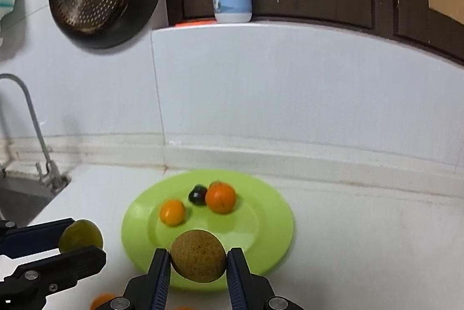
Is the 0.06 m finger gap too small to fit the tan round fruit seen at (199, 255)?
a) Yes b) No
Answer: b
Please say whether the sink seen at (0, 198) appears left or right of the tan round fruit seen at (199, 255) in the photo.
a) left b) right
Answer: a
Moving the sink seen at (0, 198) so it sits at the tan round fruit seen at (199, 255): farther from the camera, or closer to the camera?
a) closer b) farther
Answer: a
